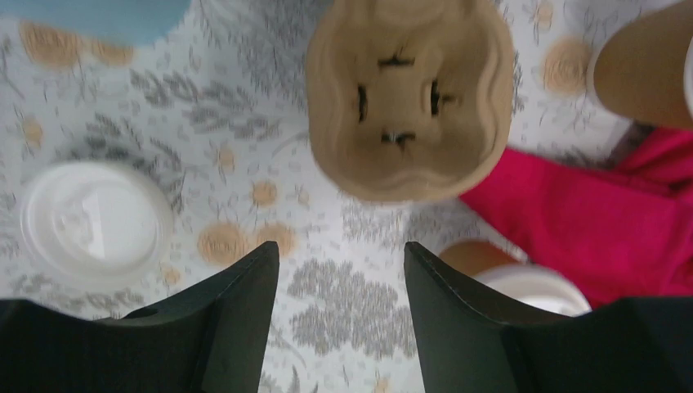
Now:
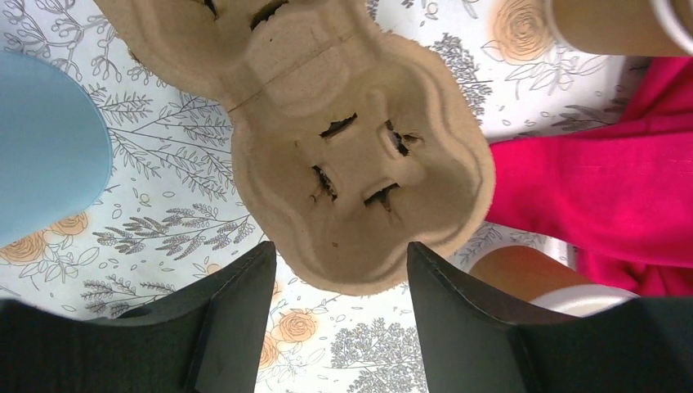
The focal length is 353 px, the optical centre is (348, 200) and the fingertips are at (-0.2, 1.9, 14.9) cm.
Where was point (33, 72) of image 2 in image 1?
out of view
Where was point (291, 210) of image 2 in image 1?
[339, 96]
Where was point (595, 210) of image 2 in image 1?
[562, 237]
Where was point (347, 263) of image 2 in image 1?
[354, 169]
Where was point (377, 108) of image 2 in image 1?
[432, 64]
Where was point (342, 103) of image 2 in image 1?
[418, 37]
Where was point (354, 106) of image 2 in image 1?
[418, 50]
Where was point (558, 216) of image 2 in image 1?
[532, 232]
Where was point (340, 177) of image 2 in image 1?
[375, 104]
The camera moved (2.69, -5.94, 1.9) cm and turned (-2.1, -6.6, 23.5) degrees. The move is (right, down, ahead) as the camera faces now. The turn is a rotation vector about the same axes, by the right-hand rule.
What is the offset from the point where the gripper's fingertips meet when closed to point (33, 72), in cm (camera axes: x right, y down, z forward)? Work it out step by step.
Same point in image 1: out of view, so can't triangulate
Depth by eye ≈ 18.9 cm
Right of the camera ≈ -17.1 cm
Down from the camera ≈ -6.9 cm
From the fingertips = (right, down, depth) − fingertips = (-17.1, -6.9, 18.9) − (-0.2, 1.9, 14.9) = (-16.9, -8.8, 4.0) cm
Between the fingers? no
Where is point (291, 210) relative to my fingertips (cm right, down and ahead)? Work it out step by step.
Same point in image 1: (339, 96)
Lens distortion: small
Corrected for the turn = (339, 96) rotated by (2.1, 6.6, -23.5) degrees = (335, 87)
Parallax in y = 87 − 210 = -123 px
Pixels from centre = 87 − 200 = -113 px
Depth = (focal length × move down − pixels from centre × move ahead) / parallax = (353 × (-5.94) − (-113) × 1.9) / (-123) = (-2096.82 − (-214.7)) / (-123) = -1882.12 / (-123) = 15.3 cm
Right of the camera = (x − centre x) × depth / focal length = (291 − 348) × 15.3 / 353 = -2.5 cm
Down from the camera = (y − centre y) × depth / focal length = (210 − 200) × 15.3 / 353 = 0.4 cm
From the fingertips = (right, down, depth) − fingertips = (-2.5, 0.4, 15.3) − (-0.2, 1.9, 14.9) = (-2.3, -1.5, 0.4) cm
Between the fingers? maybe
